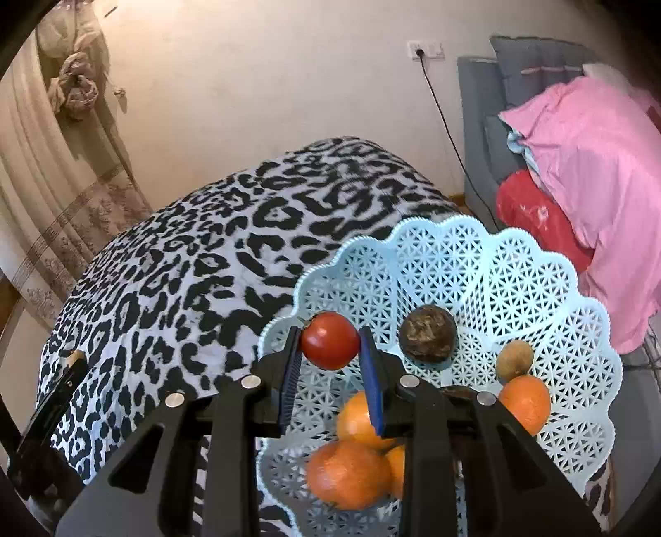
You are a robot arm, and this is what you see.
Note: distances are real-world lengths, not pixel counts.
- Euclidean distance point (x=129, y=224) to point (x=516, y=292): 1480 mm
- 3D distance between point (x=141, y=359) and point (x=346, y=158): 403 mm
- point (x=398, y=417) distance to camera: 63 mm
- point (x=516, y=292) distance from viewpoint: 143 mm
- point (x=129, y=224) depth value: 1015 mm
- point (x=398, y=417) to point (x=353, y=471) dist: 45 mm
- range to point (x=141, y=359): 214 mm
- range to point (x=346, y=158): 380 mm
